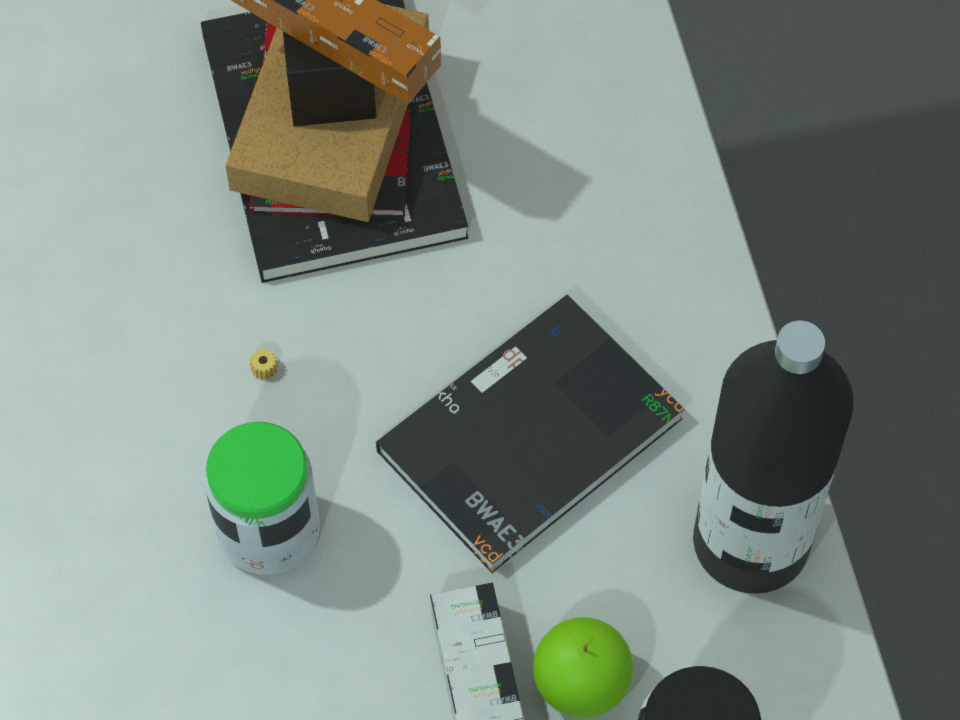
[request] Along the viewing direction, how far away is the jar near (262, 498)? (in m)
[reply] The jar near (262, 498) has a depth from the camera of 1.68 metres.
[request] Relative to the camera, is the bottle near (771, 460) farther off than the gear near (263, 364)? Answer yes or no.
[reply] No
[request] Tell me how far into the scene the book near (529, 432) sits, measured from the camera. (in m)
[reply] The book near (529, 432) has a depth from the camera of 1.81 metres.
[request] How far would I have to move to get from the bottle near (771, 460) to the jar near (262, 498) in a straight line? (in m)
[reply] The bottle near (771, 460) and the jar near (262, 498) are 0.36 metres apart.
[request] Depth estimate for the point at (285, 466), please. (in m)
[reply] From where the picture was taken, the point at (285, 466) is about 1.69 metres away.
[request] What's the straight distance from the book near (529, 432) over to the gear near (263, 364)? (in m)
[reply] The actual distance between the book near (529, 432) and the gear near (263, 364) is close to 0.21 metres.
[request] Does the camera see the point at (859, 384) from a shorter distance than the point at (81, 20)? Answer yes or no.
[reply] No
